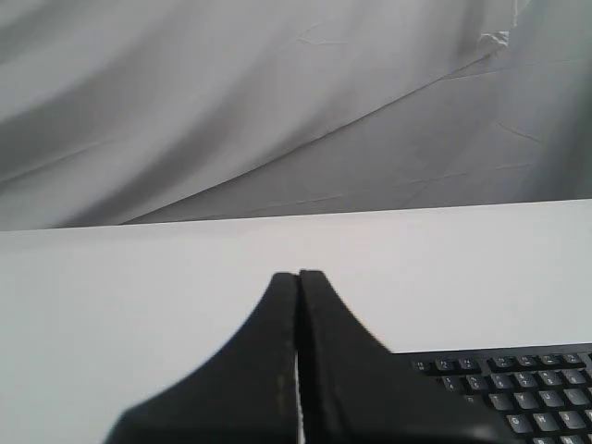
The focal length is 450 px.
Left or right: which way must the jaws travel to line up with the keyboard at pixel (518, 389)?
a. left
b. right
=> b. right
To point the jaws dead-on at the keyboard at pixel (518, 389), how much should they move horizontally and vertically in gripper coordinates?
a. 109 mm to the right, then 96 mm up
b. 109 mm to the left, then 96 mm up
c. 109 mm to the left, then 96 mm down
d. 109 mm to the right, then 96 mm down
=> d. 109 mm to the right, then 96 mm down
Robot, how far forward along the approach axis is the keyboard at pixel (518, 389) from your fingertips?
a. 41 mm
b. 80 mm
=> b. 80 mm
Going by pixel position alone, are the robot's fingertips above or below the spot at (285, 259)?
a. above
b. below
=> b. below
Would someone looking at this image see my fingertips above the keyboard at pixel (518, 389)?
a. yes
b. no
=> a. yes
